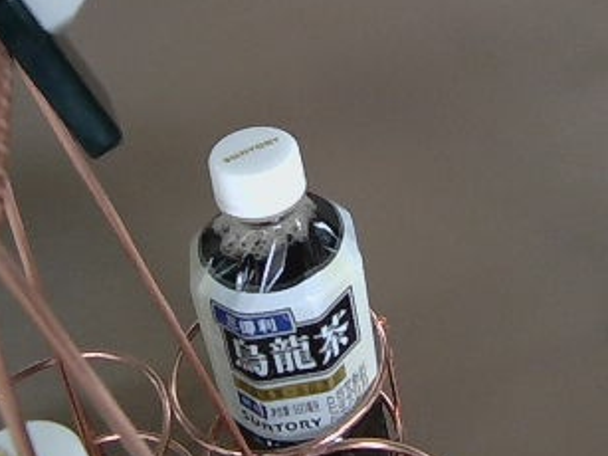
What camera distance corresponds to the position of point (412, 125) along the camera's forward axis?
64.5 centimetres

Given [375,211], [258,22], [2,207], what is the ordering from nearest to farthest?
[2,207] → [375,211] → [258,22]

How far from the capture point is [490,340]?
499mm

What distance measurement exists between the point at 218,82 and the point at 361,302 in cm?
43.3

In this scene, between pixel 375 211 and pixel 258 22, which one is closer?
pixel 375 211

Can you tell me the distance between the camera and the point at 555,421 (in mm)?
456

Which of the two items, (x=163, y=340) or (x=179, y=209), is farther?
(x=179, y=209)

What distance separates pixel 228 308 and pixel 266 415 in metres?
0.051

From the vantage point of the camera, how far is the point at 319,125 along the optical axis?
2.180 feet

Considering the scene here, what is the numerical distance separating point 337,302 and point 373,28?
0.473 meters

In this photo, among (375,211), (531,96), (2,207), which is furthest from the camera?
(531,96)

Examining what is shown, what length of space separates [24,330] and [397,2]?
1.339 ft

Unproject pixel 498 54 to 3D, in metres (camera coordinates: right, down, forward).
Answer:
(0.149, -0.133, 0.691)

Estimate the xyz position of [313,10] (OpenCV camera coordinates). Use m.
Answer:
(0.008, -0.189, 0.787)

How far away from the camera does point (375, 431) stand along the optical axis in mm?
377

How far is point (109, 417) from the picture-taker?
0.570ft

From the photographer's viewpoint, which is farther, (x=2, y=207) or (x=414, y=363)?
(x=414, y=363)

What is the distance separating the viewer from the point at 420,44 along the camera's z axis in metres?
0.718

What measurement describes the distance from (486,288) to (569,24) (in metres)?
0.282

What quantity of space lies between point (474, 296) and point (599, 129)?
167mm

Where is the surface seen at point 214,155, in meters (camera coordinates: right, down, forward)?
(-0.029, -0.024, 0.304)

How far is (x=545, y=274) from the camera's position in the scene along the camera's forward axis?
524 mm

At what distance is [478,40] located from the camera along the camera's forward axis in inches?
27.90
